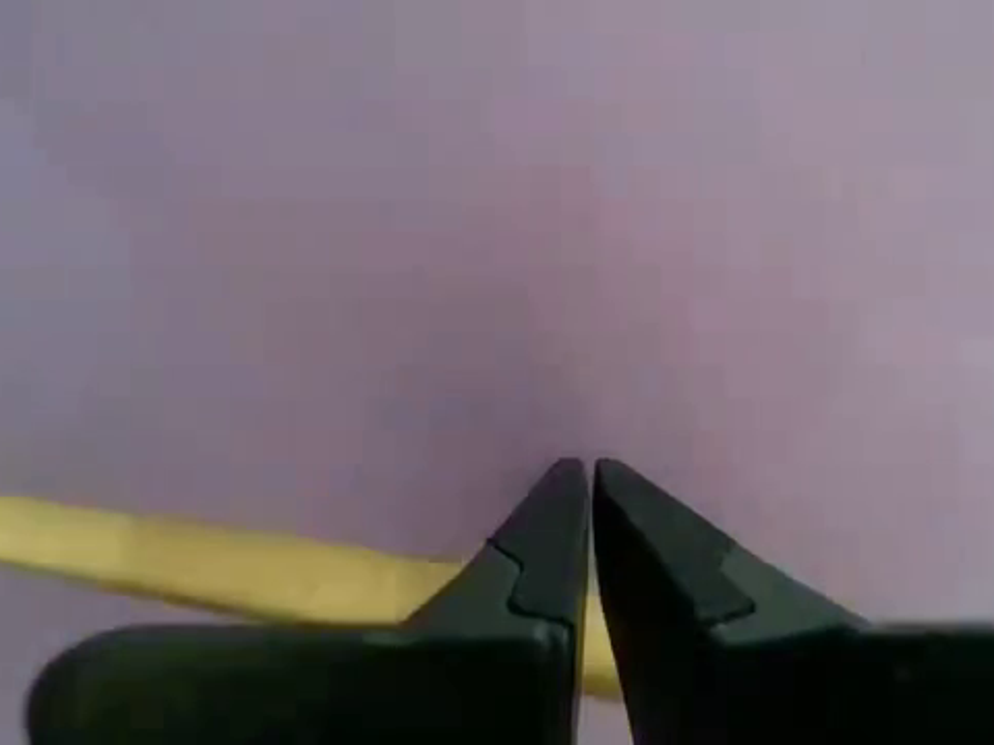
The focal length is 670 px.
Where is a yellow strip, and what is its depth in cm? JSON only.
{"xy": [264, 576], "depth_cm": 10.8}
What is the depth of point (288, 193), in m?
0.106
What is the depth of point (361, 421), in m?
0.109
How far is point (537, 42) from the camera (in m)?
0.112
